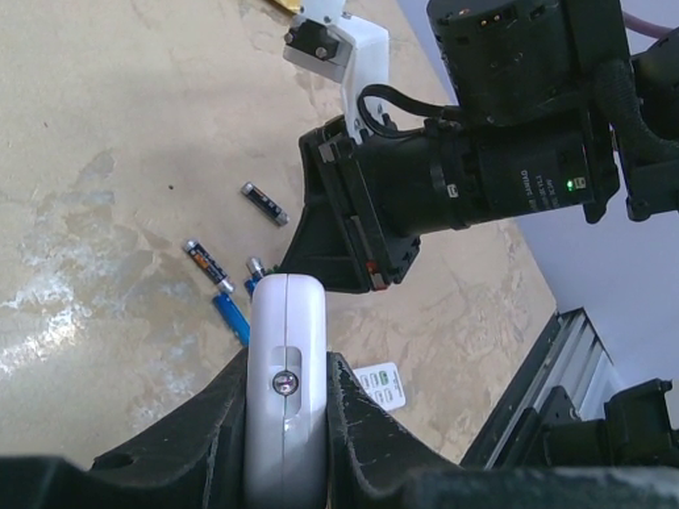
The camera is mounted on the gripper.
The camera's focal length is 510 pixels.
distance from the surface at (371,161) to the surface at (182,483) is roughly two hundred thirty-seven millimetres
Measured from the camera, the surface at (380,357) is four hundred twenty-one millimetres away.
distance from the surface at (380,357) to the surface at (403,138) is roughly two hundred one millimetres
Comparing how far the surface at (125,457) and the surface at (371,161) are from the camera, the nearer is the surface at (125,457).
